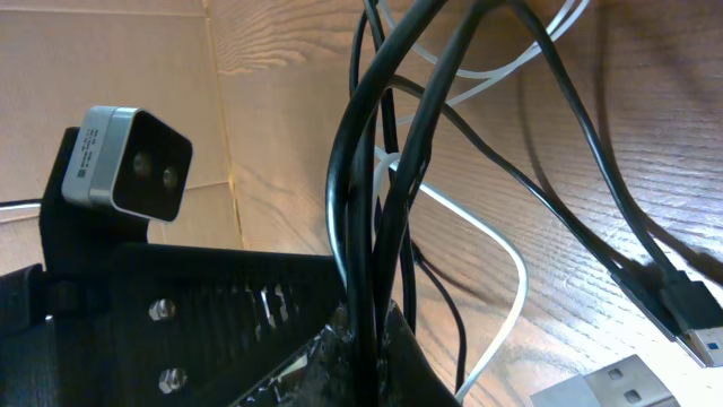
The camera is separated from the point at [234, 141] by 83 centimetres.
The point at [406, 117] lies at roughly 29 centimetres from the camera.
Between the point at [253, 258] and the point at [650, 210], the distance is 17 centimetres.
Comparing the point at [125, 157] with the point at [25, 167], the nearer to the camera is the point at [125, 157].
